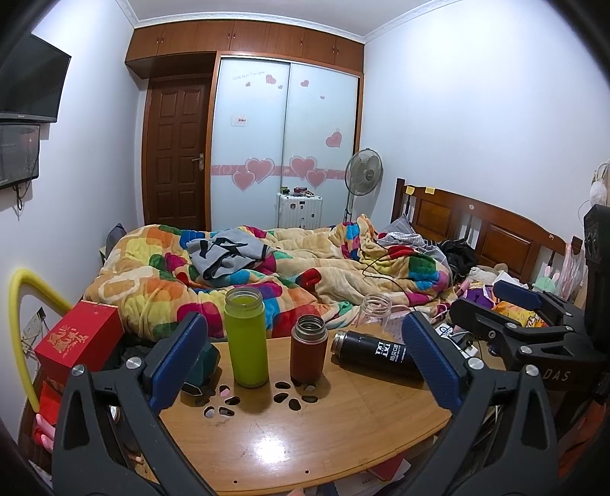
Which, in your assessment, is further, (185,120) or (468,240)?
(185,120)

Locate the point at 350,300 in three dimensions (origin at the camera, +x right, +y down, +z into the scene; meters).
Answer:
(0.163, 0.195, 0.827)

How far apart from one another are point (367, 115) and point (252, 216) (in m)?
1.63

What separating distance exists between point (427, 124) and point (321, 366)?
1789 mm

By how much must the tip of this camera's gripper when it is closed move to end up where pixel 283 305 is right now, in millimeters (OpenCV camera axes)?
(-69, 144, 570)

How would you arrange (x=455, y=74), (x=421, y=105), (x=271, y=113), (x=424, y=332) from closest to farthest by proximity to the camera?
(x=424, y=332) < (x=455, y=74) < (x=421, y=105) < (x=271, y=113)

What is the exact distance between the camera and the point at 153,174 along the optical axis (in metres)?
2.31

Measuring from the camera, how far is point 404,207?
1.76 metres

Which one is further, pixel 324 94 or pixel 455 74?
pixel 324 94

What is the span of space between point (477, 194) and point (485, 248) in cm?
33.0

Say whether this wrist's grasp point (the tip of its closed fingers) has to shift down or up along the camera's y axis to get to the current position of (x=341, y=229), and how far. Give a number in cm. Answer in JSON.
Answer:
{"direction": "up", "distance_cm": 13.0}

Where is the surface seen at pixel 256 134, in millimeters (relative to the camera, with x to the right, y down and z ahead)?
(-477, -1080, 2060)

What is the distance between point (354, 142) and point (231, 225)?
5.206ft

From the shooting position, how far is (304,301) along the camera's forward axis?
746 mm

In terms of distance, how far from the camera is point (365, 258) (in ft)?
3.52

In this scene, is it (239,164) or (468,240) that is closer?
(468,240)

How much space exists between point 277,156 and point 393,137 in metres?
1.12

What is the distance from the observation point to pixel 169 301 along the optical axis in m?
0.58

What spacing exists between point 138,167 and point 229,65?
159.0cm

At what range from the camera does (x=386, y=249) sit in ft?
3.27

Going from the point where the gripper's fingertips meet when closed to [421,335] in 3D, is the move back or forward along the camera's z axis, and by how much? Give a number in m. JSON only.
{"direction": "back", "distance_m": 0.039}

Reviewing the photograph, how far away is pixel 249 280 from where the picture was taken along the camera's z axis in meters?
0.82

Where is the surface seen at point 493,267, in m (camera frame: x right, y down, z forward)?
(1.076, 0.122, 1.024)

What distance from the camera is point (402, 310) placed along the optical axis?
2.347 ft

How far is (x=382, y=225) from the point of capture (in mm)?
2118

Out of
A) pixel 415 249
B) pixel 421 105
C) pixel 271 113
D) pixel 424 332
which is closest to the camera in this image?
pixel 424 332

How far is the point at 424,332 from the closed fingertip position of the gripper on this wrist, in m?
0.07
